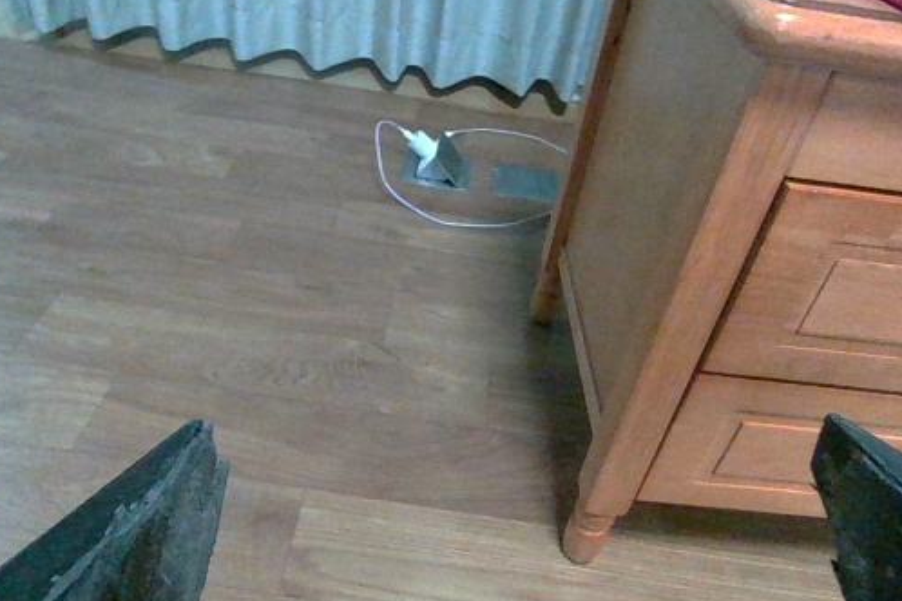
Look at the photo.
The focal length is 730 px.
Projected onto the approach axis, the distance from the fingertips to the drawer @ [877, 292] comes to 322 millimetres.
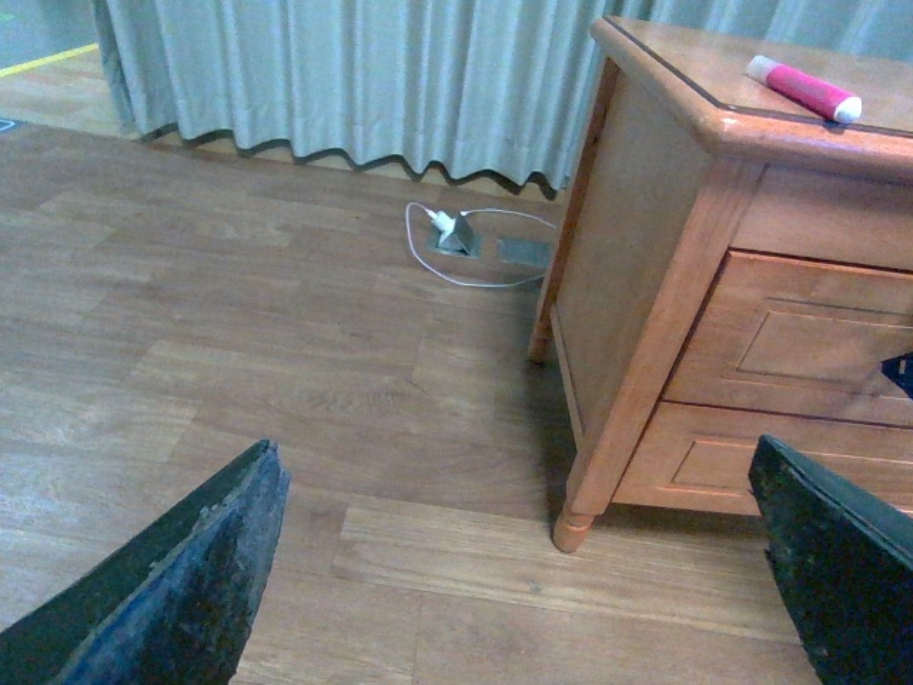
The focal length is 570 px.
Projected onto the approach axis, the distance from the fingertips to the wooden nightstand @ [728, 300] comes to 317 millimetres.
